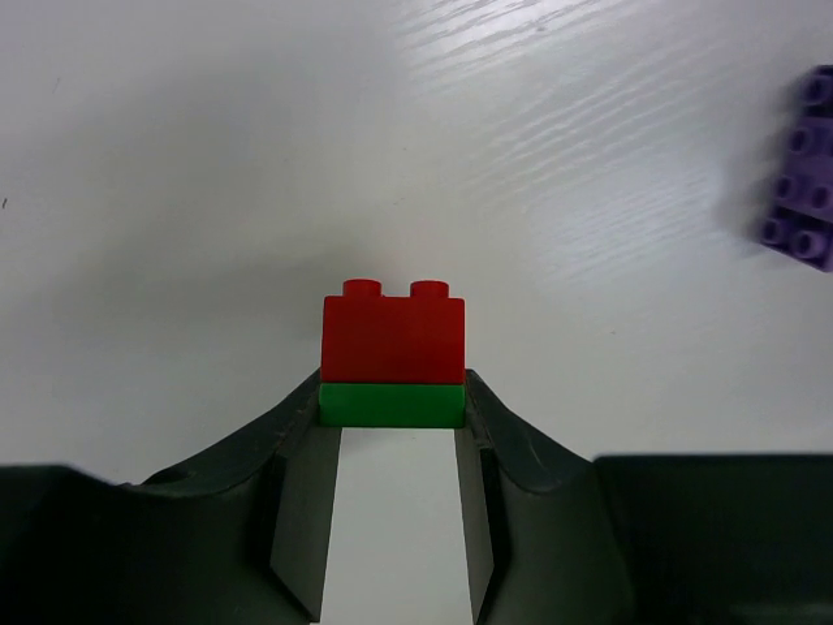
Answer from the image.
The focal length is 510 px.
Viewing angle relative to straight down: 25°
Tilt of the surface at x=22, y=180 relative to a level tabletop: 0°
